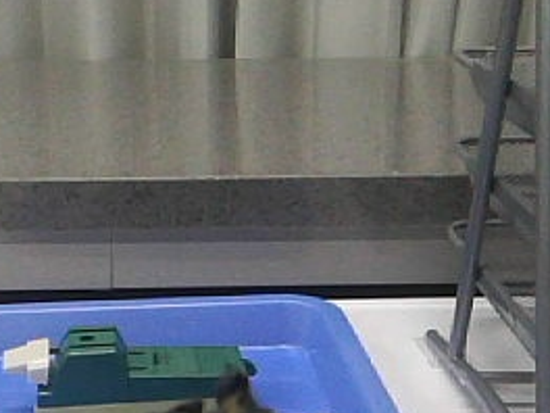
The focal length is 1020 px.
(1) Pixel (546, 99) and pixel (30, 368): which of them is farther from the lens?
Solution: Pixel (30, 368) is further.
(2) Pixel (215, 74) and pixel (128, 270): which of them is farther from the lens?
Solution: Pixel (215, 74) is further.
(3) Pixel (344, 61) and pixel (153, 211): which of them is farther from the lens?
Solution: Pixel (344, 61) is further.
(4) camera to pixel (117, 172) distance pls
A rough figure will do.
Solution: 74 centimetres from the camera.
